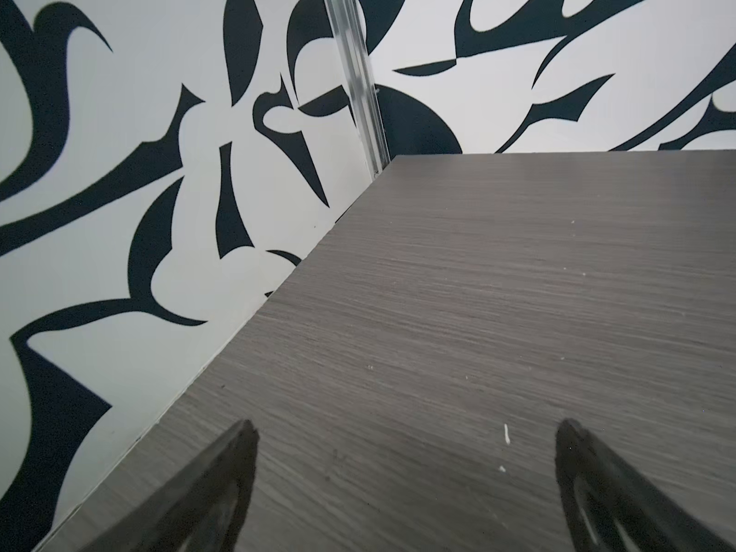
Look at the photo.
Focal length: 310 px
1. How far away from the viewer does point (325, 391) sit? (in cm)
23.6
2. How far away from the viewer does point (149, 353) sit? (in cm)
32.0
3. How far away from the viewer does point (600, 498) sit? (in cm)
7.2
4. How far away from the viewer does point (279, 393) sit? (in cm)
24.8
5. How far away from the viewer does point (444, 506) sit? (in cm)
16.3
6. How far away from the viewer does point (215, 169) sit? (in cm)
34.7
